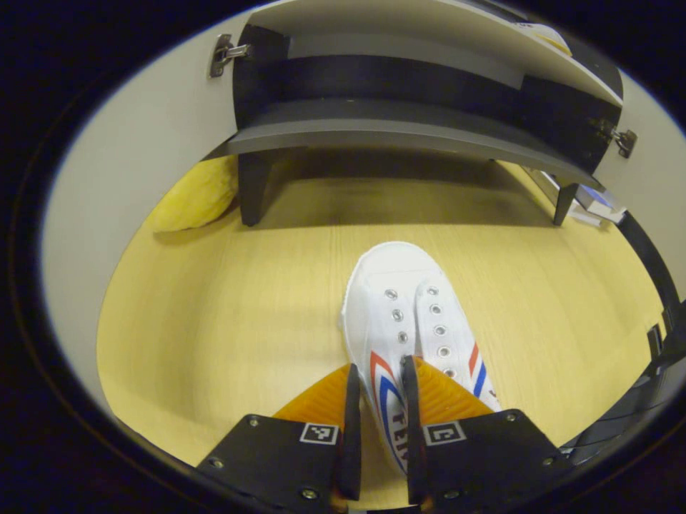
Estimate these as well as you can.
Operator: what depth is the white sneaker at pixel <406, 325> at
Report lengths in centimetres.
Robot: 13.4
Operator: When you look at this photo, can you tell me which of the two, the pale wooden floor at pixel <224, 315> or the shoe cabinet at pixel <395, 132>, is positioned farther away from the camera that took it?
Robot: pale wooden floor
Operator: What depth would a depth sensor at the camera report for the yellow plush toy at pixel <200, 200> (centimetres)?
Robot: 19.9
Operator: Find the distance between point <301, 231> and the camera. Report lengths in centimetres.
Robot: 22.9
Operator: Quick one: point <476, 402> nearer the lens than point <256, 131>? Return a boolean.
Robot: True
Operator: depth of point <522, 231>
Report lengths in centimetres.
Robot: 22.7
